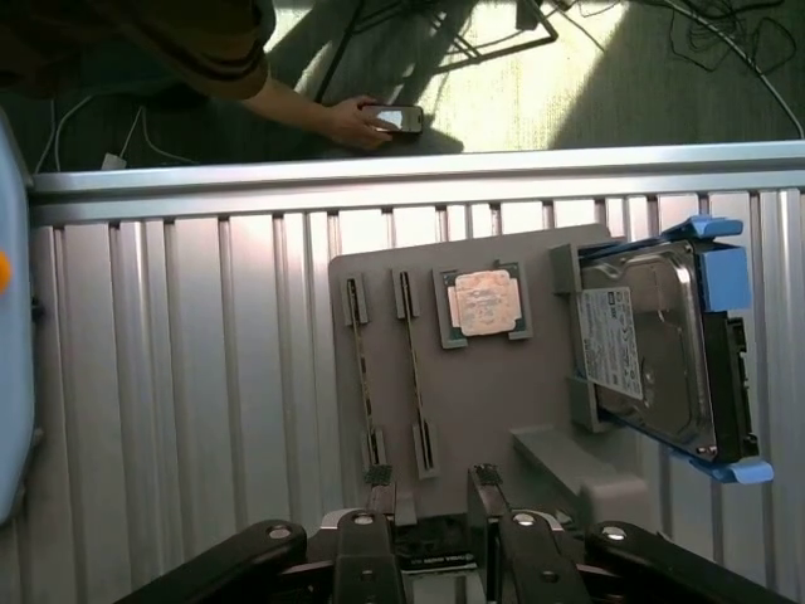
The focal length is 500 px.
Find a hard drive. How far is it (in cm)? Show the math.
Position in the image: (663, 361)
Edges: (657, 242), (673, 447)
Apparent size = √((673 − 657)² + (447 − 242)²) = 206 px
Physical size ≈ 10.2 cm
Depth = focal length × physical size ÷ apparent size = 500 × 10.2 ÷ 206 = 24.8 cm
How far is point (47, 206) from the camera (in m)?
0.36
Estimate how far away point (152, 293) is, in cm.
36.0
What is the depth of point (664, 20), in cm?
123.9
